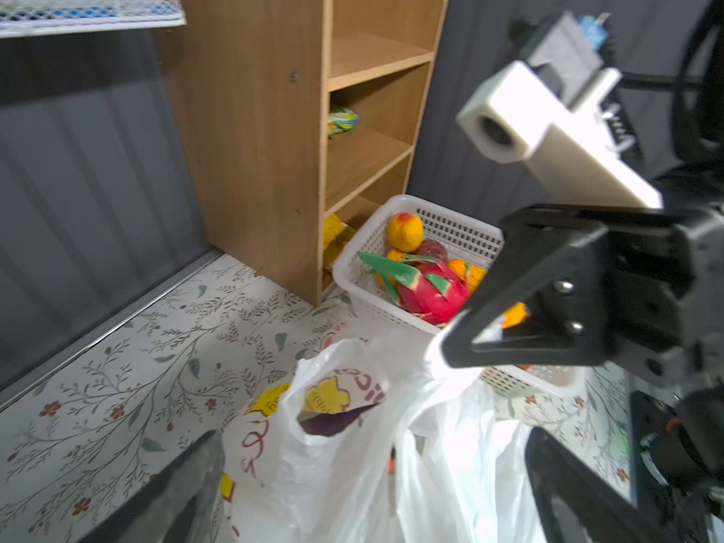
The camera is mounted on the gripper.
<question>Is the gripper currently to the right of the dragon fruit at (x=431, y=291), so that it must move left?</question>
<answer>No</answer>
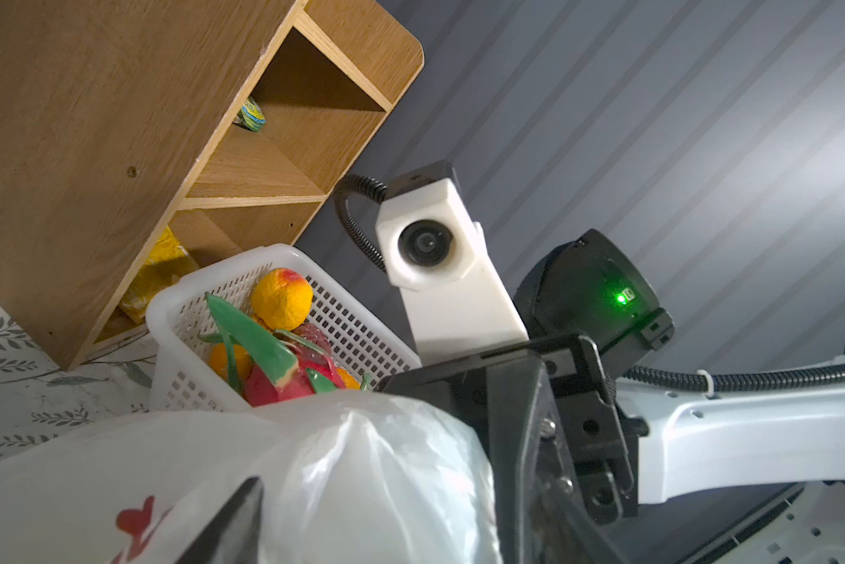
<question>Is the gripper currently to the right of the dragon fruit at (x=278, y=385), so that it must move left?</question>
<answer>Yes</answer>
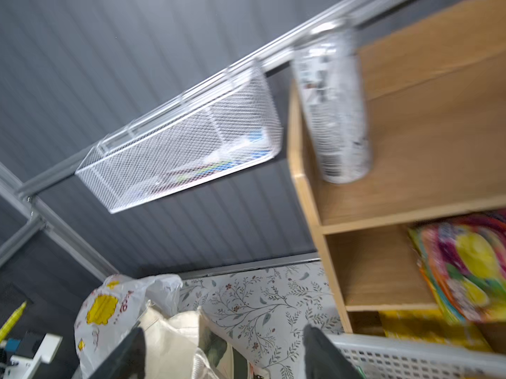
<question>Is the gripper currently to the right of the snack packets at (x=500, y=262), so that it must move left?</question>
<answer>No</answer>
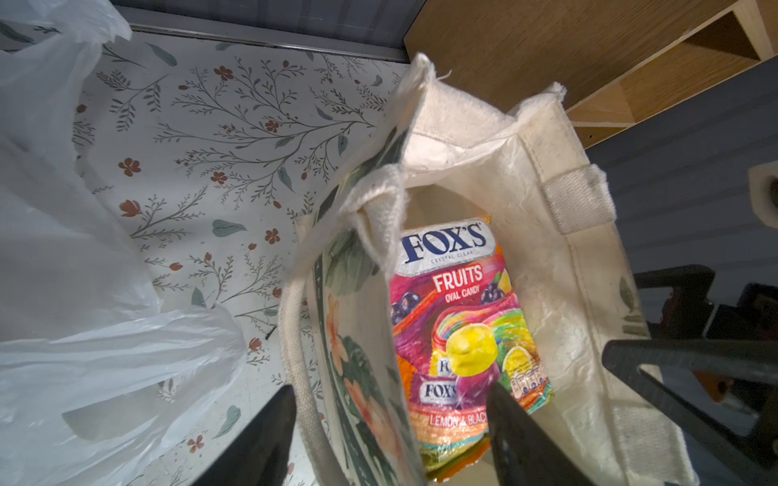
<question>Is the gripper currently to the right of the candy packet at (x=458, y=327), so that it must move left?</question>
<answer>No</answer>
